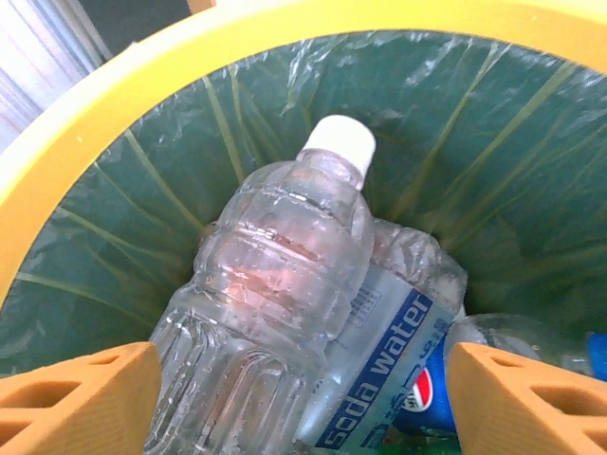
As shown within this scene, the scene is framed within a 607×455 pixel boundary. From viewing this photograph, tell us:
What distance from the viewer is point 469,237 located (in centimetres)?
23.3

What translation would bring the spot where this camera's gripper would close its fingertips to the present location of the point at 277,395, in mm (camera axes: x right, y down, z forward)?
(-8, 21, 26)

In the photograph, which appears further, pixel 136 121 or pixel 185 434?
pixel 136 121

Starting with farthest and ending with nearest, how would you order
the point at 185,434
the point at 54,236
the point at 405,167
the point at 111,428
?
1. the point at 405,167
2. the point at 54,236
3. the point at 185,434
4. the point at 111,428

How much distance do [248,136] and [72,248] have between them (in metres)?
0.093

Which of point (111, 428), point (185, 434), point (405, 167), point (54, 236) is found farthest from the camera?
point (405, 167)

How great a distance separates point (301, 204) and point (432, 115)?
0.097 meters

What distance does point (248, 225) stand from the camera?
131 millimetres

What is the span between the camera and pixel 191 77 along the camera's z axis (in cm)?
15.4

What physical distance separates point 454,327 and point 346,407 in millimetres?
66

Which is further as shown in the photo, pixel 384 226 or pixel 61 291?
pixel 384 226

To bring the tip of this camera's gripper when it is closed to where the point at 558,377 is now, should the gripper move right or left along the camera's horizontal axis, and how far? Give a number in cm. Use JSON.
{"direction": "right", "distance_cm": 4.9}

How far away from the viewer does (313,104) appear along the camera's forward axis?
18.6 cm

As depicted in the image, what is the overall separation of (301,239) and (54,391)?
0.258 feet

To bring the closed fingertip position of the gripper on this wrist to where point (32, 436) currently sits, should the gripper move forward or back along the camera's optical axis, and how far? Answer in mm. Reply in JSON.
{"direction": "back", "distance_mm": 39}

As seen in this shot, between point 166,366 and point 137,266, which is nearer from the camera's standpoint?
point 166,366

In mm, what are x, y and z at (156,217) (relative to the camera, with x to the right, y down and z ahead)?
(-67, -4, 174)

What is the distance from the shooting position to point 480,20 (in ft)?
0.489

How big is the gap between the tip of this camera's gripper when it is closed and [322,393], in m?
0.064

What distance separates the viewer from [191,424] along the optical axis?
0.368 feet

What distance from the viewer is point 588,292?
0.174 m

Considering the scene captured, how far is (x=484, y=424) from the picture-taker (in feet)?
0.248

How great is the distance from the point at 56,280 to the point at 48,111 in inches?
2.39

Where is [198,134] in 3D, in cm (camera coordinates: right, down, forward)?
(-4.7, -4.2, 17.0)

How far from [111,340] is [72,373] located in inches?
3.77

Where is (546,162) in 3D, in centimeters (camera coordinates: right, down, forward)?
(11.3, -2.9, 17.0)

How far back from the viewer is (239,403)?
0.116m
